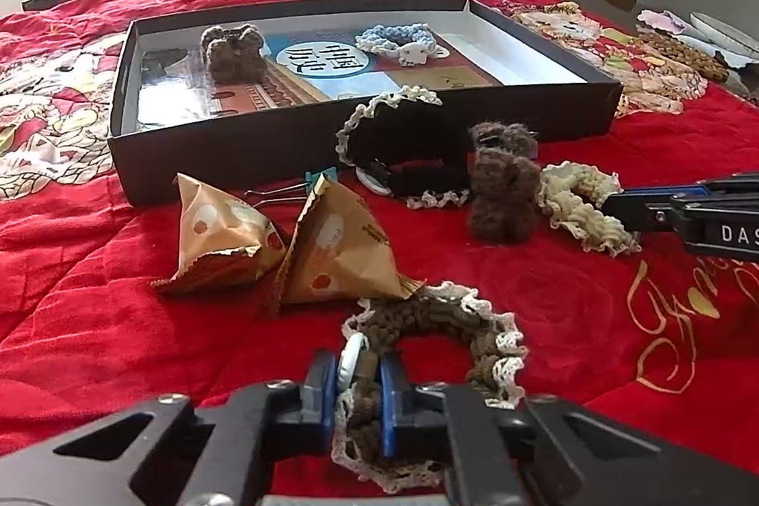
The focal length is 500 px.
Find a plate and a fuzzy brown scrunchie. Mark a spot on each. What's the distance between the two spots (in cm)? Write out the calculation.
Plate: pixel (720, 33), depth ≈ 62.3 cm
Fuzzy brown scrunchie: pixel (504, 187), depth ≈ 21.1 cm
Difference across the image ≈ 64.6 cm
Depth difference = 62.3 − 21.1 = 41.2 cm
Straight-line distance = √(difference across the image² + depth difference²) = √(64.6² + 41.2²) = 76.6 cm
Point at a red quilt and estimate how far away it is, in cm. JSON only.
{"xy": [25, 326], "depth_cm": 17.1}
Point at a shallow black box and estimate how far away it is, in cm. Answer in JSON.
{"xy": [245, 151], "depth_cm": 23.3}
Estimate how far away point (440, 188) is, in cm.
24.7
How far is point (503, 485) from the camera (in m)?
0.064
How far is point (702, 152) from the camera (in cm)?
31.7
